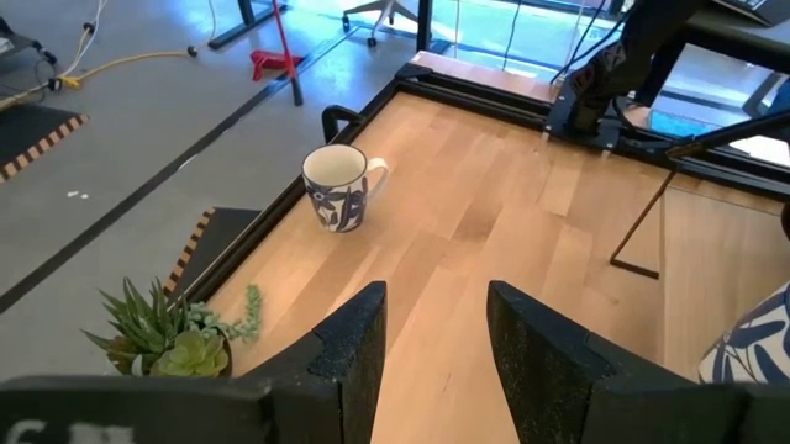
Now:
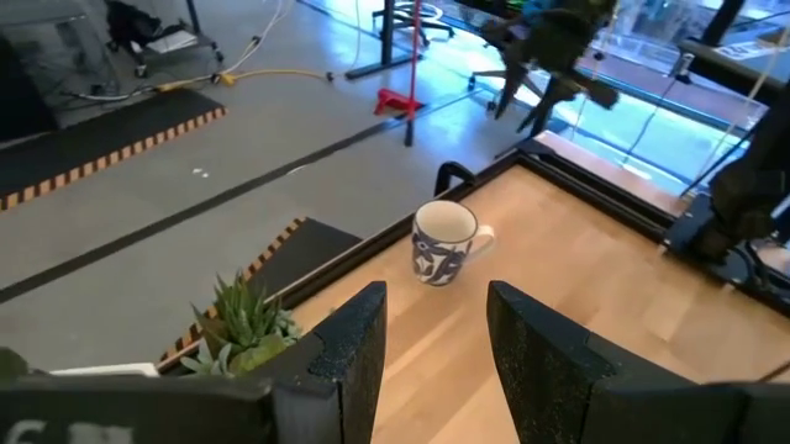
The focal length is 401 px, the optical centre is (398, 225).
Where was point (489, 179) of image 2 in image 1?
[374, 114]
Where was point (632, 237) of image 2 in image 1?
[518, 132]
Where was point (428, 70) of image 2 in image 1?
[298, 20]
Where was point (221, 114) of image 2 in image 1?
[78, 123]
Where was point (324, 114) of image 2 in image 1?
[198, 94]
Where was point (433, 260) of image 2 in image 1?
[334, 207]
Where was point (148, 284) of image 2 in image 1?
[60, 330]
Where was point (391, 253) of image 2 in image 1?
[295, 214]
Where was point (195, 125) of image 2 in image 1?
[50, 143]
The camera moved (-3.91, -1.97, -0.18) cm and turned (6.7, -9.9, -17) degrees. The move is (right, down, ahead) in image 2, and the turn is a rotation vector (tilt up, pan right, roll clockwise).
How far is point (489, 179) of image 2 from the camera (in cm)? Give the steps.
In image 1: (374, 114)
Lens distortion: small
Without the rotation = (374, 114) rotated by (-6.7, 9.9, 17) degrees = (469, 170)
Shift in x = 469 − 489 = -20 px
Pixels from centre = 469 − 398 = 71 px
Depth = (focal length × move right − pixels from centre × move ahead) / shift = (401 × (-3.91) − 71 × (-0.18)) / (-20) = (-1567.91 − (-12.78)) / (-20) = -1555.13 / (-20) = 77.8 cm
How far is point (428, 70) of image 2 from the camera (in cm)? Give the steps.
In image 1: (298, 20)
Lens distortion: small
Without the rotation = (298, 20) rotated by (-6.7, 9.9, 17) degrees = (424, 69)
Shift in x = 424 − 428 = -4 px, too small to triangulate
Estimated depth ≈ 327.5 cm
